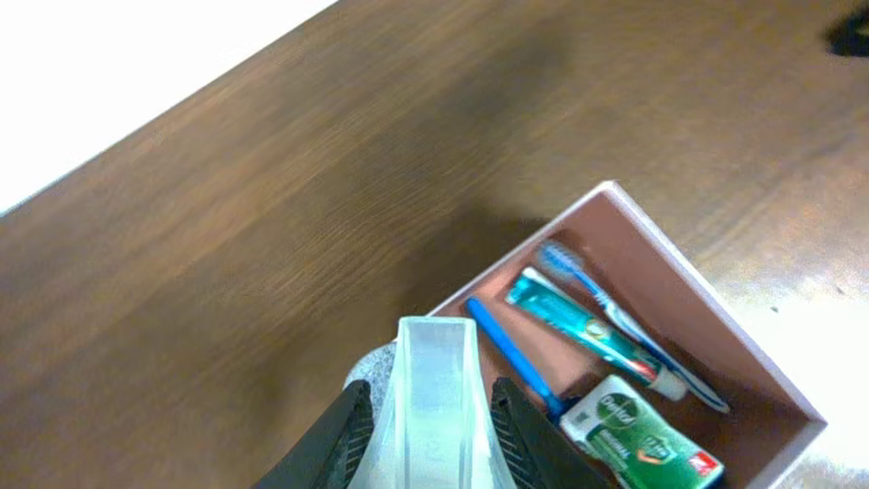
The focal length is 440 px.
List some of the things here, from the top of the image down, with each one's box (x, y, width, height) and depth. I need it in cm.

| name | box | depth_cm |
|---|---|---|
| pink box | [432, 182, 395, 306] | 29.0 |
| blue toothbrush | [538, 240, 193, 173] | 36.3 |
| teal tube | [506, 268, 180, 133] | 35.8 |
| blue pen | [466, 297, 100, 124] | 35.6 |
| green and white box | [561, 375, 163, 114] | 30.2 |

